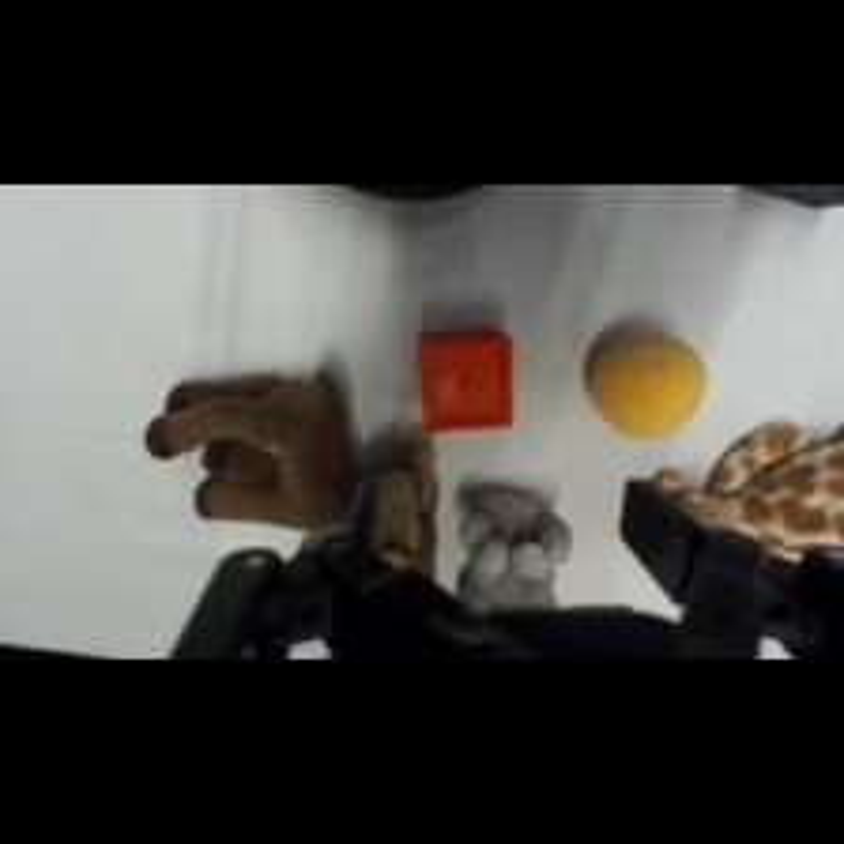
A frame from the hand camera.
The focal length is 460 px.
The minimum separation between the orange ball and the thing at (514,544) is 7.2 centimeters.
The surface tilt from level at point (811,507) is 34 deg.
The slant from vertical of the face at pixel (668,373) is 71 deg.
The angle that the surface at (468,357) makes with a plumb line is 89 deg.
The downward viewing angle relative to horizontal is 72 deg.
